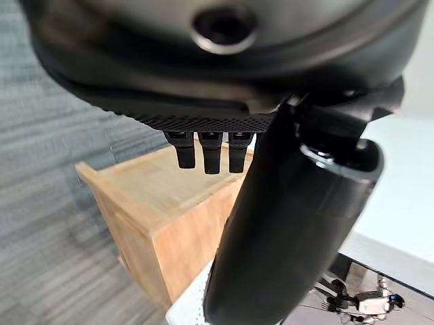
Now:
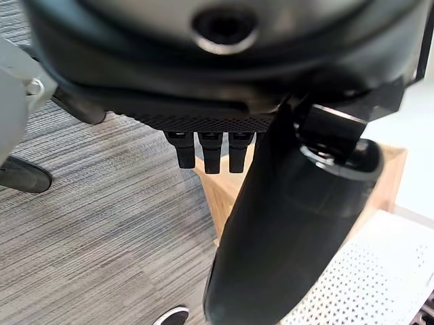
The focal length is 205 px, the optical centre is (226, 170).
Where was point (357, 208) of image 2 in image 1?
on the gripper
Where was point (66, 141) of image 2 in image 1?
out of view
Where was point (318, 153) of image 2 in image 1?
on the gripper
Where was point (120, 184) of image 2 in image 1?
out of view
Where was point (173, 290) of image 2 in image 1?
[67, 322]
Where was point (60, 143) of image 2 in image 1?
out of view
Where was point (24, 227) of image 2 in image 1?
out of view
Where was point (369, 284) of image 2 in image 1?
hidden
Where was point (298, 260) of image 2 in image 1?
on the gripper
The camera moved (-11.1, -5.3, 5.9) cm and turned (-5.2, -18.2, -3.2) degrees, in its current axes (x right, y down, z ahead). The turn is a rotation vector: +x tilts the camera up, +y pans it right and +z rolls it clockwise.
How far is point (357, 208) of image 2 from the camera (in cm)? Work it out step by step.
Same point in image 1: it moves with the camera, so can't triangulate
Depth ≈ 6.6 cm
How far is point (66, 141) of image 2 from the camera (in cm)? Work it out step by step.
Same point in image 1: out of view, so can't triangulate
Depth ≈ 50.9 cm
